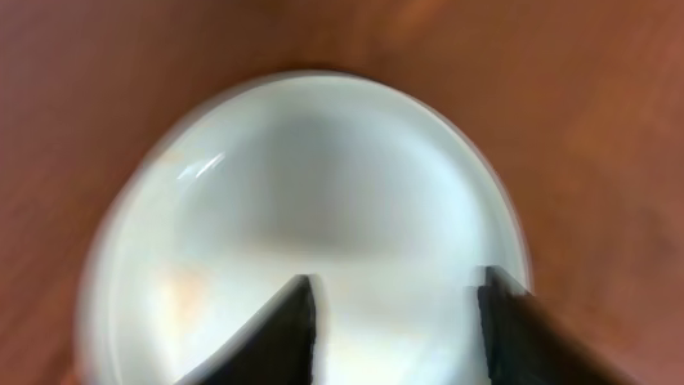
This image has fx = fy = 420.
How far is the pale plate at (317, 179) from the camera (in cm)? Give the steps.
Actual span ≈ 22.1 cm
Edges: (102, 227), (518, 227)
Span in the image = 518 - 102 = 416 px
Depth = focal length · actual span / span in the image = 420 · 22.1 / 416 = 22.3 cm
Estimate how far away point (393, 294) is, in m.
0.204
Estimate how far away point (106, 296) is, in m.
0.215
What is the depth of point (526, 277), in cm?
20.5
